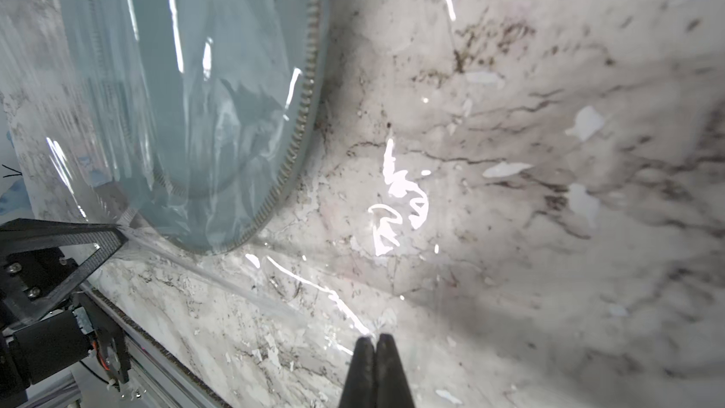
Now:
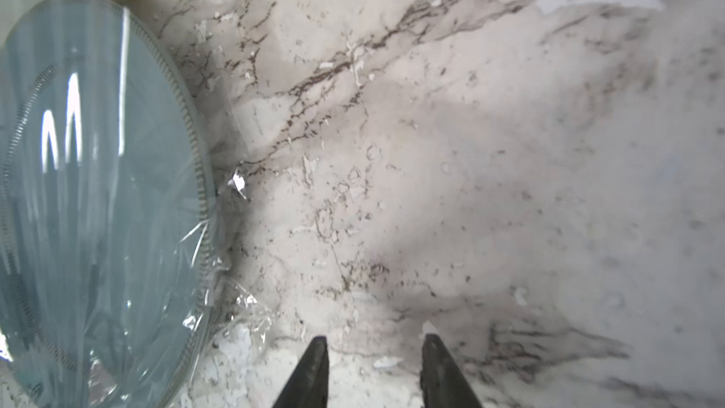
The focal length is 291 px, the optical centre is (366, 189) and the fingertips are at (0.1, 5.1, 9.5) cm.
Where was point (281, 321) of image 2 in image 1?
[362, 122]
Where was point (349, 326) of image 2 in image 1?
[455, 123]
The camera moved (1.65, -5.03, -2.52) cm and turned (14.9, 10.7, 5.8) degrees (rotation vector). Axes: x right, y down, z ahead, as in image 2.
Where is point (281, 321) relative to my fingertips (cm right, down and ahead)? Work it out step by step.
In image 1: (362, 122)
Lens distortion: small, but non-square pixels can throw off triangulation
Depth by eye ~ 13.5 cm
Right of the camera ~ -4.0 cm
Down from the camera ~ 5.7 cm
From the fingertips = (right, down, depth) - fingertips = (-4.0, 5.7, 13.5) - (0.1, 5.1, 9.5) = (-4.1, 0.6, 4.0) cm
Between the fingers? no
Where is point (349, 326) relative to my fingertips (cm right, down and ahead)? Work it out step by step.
In image 1: (455, 123)
Lens distortion: small, but non-square pixels can throw off triangulation
Depth by eye ~ 12.2 cm
Right of the camera ~ -0.7 cm
Down from the camera ~ 5.4 cm
From the fingertips = (right, down, depth) - fingertips = (-0.7, 5.4, 12.2) - (0.1, 5.1, 9.5) = (-0.8, 0.3, 2.7) cm
Between the fingers? no
